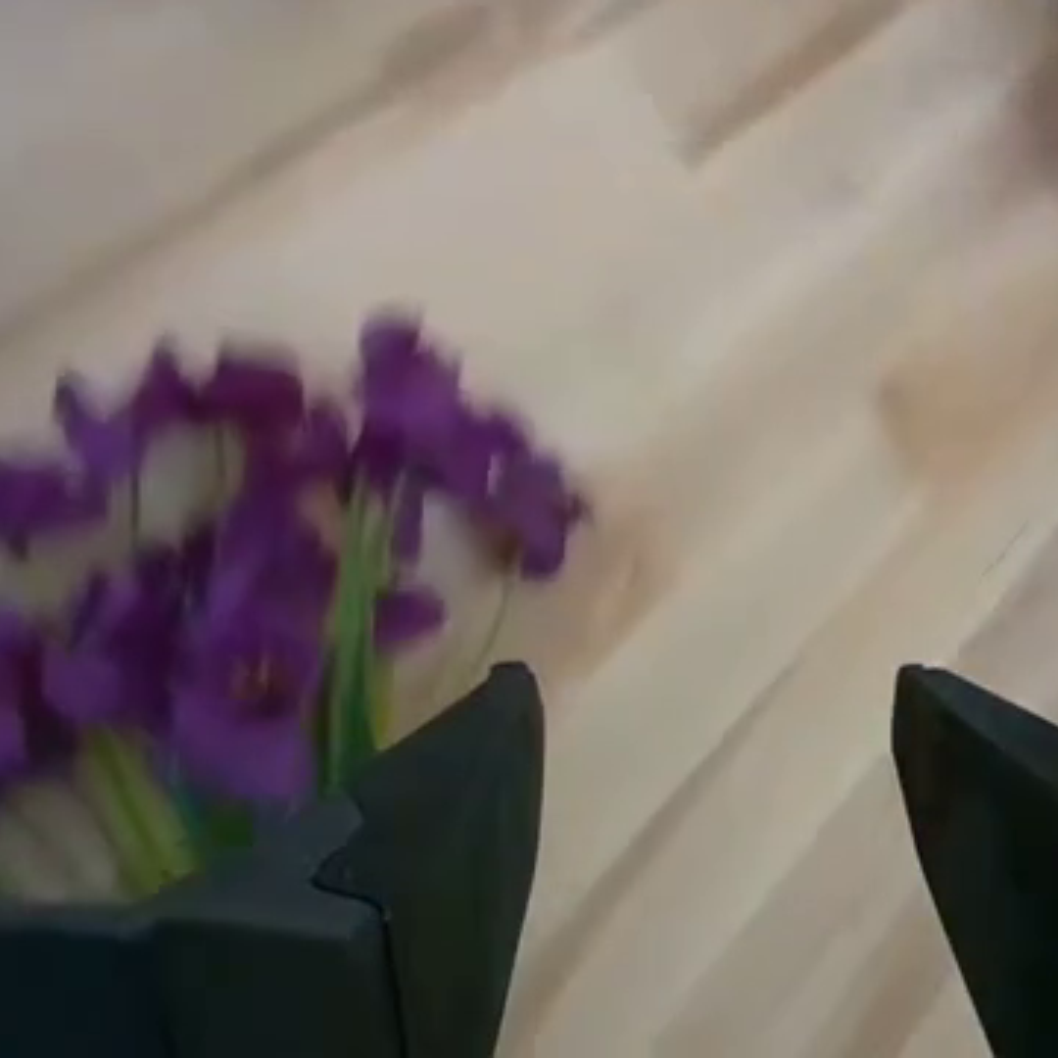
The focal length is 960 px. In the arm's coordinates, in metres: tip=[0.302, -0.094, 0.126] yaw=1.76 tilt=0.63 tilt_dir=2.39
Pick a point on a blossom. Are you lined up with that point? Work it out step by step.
Blossom: at (13, 501)
Going straight down, the gripper lands at: (426, 632)
Error right in the image ~ -0.076 m
Error up in the image ~ 0.027 m
Image right, in the arm's axes = (cos(yaw), sin(yaw)) = (cos(1.76), sin(1.76)) = (-0.188, 0.982)
Image up, in the arm's axes = (-sin(yaw), cos(yaw)) = (-0.982, -0.188)
Move = error right * image right + error up * image up = -0.076 * (-0.188, 0.982) + 0.027 * (-0.982, -0.188) = (-0.012, -0.080) m
Goal = tip + move = (0.302, -0.094) + (-0.012, -0.080) = (0.290, -0.174) m
Distance to move = sqrt((-0.012)**2 + (-0.080)**2) = 0.081 m
Lined up (within 0.02 m)? 0.081 >= 0.02, so no
